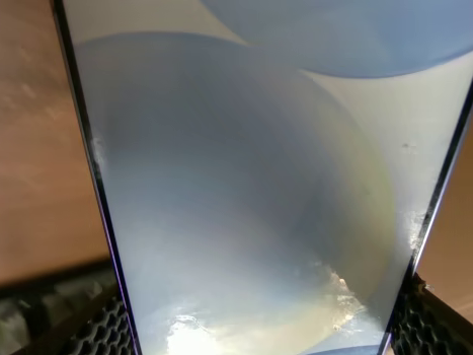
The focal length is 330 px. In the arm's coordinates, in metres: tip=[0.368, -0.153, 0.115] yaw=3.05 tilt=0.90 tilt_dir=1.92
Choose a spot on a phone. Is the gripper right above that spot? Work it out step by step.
Phone: pixel (273, 112)
Where the gripper would land: (245, 299)
Gap right in the picture ≈ 0.025 m
Gap up in the picture ≈ 0.037 m
Picture right, in the arm's axes = (cos(yaw), sin(yaw)) = (cos(3.05), sin(3.05)) = (-0.996, 0.091)
Picture up, in the arm's axes = (-sin(yaw), cos(yaw)) = (-0.091, -0.996)
Move = gap right × picture right + gap up × picture up = 0.025 × (-0.996, 0.091) + 0.037 × (-0.091, -0.996) = (-0.028, -0.035) m
Goal = tip + move = (0.368, -0.153) + (-0.028, -0.035) = (0.340, -0.188) m
Distance to move = √((-0.028)² + (-0.035)²) = 0.045 m
Lined up (within 0.02 m)? 0.045 ≥ 0.02, so no
